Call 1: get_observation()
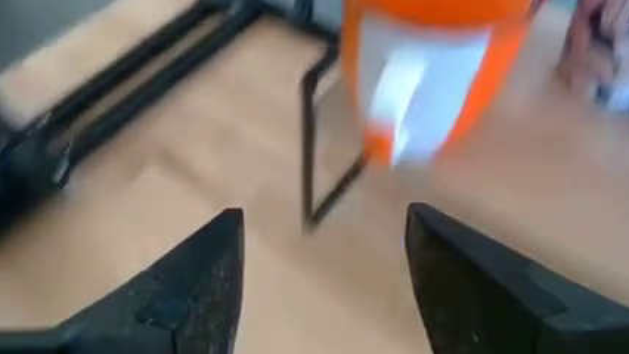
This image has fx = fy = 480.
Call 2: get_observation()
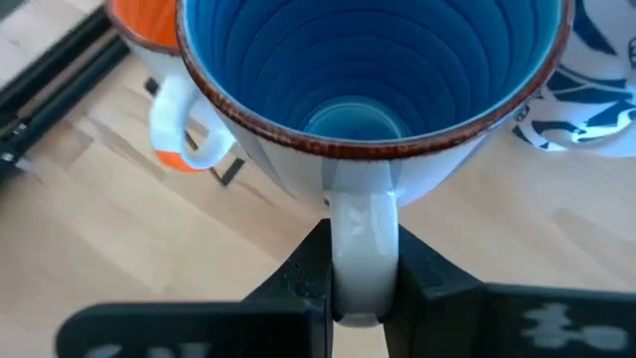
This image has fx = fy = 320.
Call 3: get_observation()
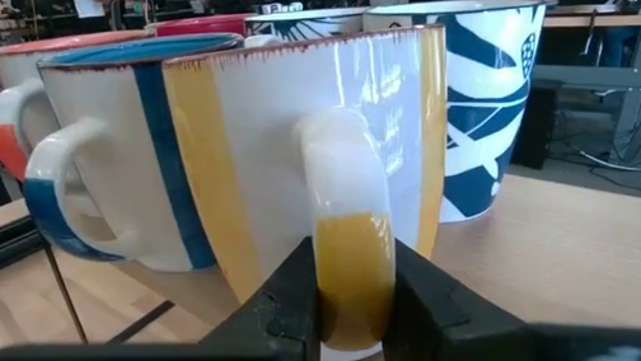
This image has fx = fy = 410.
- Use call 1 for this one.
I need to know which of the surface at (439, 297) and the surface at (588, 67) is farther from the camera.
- The surface at (588, 67)
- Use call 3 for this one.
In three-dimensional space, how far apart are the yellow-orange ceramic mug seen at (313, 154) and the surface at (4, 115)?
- 181 mm
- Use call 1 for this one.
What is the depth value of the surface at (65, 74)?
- 536 mm
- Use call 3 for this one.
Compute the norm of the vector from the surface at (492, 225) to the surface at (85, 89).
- 199 mm
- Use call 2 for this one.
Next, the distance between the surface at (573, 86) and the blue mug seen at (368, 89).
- 109 mm
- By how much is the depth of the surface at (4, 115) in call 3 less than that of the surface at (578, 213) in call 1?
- 79 mm
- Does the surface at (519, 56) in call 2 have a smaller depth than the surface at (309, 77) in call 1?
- Yes
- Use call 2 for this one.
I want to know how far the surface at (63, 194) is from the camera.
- 370 mm
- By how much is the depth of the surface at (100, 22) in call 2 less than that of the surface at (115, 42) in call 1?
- 128 mm
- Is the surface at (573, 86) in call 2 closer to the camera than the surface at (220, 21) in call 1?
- Yes
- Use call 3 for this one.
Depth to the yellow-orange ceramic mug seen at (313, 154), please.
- 82 mm
